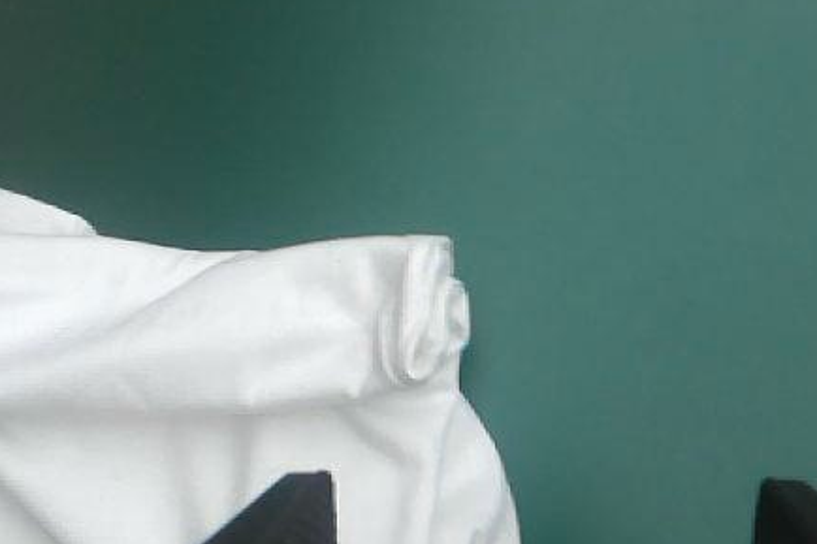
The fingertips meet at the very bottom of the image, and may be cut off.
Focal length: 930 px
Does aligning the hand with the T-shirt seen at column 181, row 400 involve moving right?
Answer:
No.
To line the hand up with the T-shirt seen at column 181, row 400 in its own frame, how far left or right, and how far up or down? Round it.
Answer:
Left by 0.12 m, down by 0.07 m.
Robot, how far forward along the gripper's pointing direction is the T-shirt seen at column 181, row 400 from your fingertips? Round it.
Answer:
About 0.18 m.
